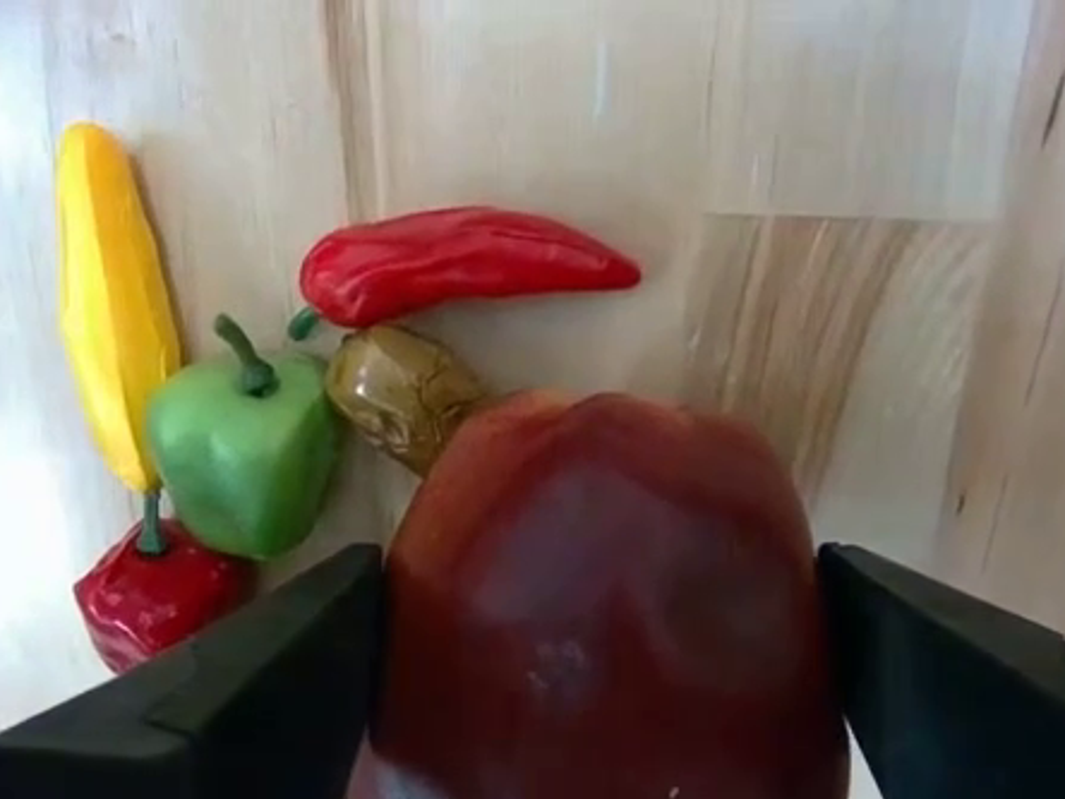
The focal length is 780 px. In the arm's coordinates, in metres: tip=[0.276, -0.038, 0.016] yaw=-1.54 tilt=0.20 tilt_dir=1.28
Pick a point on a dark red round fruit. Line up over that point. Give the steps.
Dark red round fruit: at (596, 627)
Going straight down, the gripper lands at: (604, 574)
Error right in the image: about 0.002 m
Error up in the image: about 0.004 m
Image right, in the arm's axes = (cos(yaw), sin(yaw)) = (cos(-1.54), sin(-1.54)) = (0.031, -1.000)
Image up, in the arm's axes = (-sin(yaw), cos(yaw)) = (1.000, 0.031)
Move = error right * image right + error up * image up = 0.002 * (0.031, -1.000) + 0.004 * (1.000, 0.031) = (0.004, -0.002) m
New position = tip + move = (0.276, -0.038) + (0.004, -0.002) = (0.280, -0.040) m
Distance to move = sqrt(0.004^2 + (-0.002)^2) = 0.004 m
Lined up before the move (within 0.02 m)? 0.004 < 0.02, so yes
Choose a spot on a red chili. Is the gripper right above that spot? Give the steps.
Red chili: at (454, 260)
Going straight down, the gripper lands at: (604, 574)
Error right in the image: about -0.026 m
Error up in the image: about 0.042 m
Image right, in the arm's axes = (cos(yaw), sin(yaw)) = (cos(-1.54), sin(-1.54)) = (0.031, -1.000)
Image up, in the arm's axes = (-sin(yaw), cos(yaw)) = (1.000, 0.031)
Move = error right * image right + error up * image up = -0.026 * (0.031, -1.000) + 0.042 * (1.000, 0.031) = (0.041, 0.027) m
New position = tip + move = (0.276, -0.038) + (0.041, 0.027) = (0.317, -0.011) m
Distance to move = sqrt(0.041^2 + 0.027^2) = 0.049 m
Lined up (within 0.02 m)? 0.049 >= 0.02, so no
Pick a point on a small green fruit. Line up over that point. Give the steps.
Small green fruit: at (238, 457)
Going straight down, the gripper lands at: (604, 574)
Error right in the image: about -0.057 m
Error up in the image: about 0.013 m
Image right, in the arm's axes = (cos(yaw), sin(yaw)) = (cos(-1.54), sin(-1.54)) = (0.031, -1.000)
Image up, in the arm's axes = (-sin(yaw), cos(yaw)) = (1.000, 0.031)
Move = error right * image right + error up * image up = -0.057 * (0.031, -1.000) + 0.013 * (1.000, 0.031) = (0.011, 0.057) m
New position = tip + move = (0.276, -0.038) + (0.011, 0.057) = (0.287, 0.019) m
Distance to move = sqrt(0.011^2 + 0.057^2) = 0.058 m
Lined up before the move (within 0.02 m)? 0.058 >= 0.02, so no
